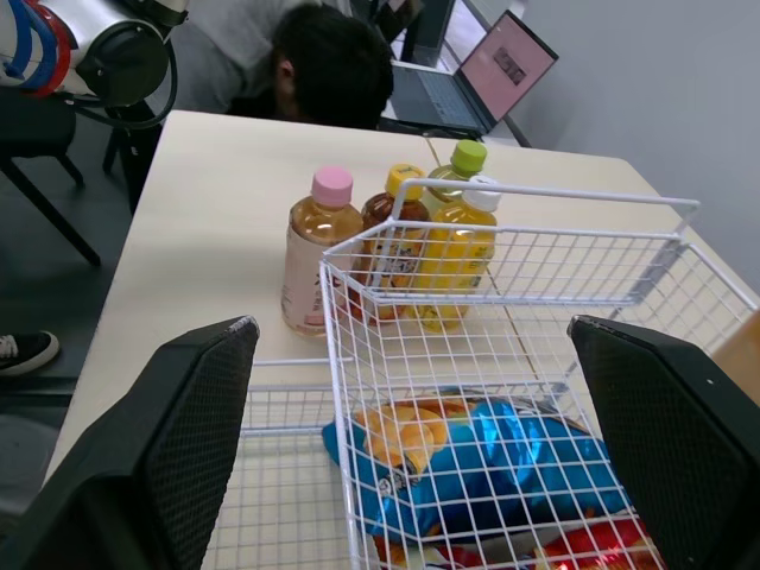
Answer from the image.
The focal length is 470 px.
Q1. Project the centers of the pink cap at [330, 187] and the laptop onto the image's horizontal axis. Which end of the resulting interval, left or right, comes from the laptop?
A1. right

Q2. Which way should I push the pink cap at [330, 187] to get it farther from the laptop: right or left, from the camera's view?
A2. left

